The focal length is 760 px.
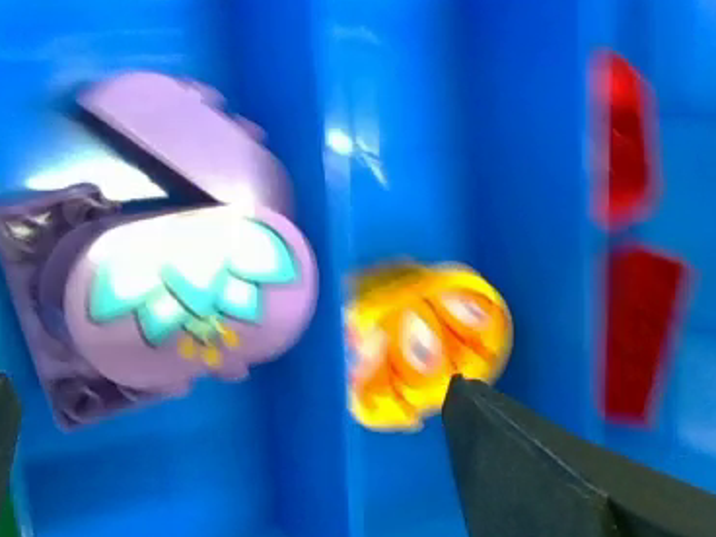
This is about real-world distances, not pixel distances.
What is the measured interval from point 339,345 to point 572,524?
11.0 centimetres

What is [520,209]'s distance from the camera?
9.67 inches

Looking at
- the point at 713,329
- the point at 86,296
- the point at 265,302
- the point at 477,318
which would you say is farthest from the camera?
the point at 713,329

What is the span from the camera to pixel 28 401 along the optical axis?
210 millimetres

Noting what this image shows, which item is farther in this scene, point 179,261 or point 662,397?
point 662,397

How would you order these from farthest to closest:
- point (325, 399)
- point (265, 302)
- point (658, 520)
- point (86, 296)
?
point (325, 399)
point (265, 302)
point (86, 296)
point (658, 520)

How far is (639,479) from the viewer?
0.095m

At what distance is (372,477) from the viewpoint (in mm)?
267

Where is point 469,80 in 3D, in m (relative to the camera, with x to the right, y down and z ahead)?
(0.036, -0.062, 0.260)

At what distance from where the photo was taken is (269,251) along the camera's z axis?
18.7 cm

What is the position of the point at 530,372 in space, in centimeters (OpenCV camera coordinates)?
(5.5, 3.4, 25.2)

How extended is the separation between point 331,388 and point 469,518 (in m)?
0.075

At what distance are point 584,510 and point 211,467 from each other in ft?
0.555

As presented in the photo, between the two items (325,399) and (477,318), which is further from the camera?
(477,318)

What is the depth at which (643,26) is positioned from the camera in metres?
0.294

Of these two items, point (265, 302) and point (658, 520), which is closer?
point (658, 520)

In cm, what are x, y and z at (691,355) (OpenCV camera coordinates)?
(12.0, 3.2, 29.2)

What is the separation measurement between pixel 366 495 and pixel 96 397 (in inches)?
4.27

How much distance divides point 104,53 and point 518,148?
0.414 ft

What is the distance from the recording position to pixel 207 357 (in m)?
0.181

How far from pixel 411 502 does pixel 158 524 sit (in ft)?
0.300

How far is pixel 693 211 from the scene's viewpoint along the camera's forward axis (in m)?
0.285

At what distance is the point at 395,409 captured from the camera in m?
0.232
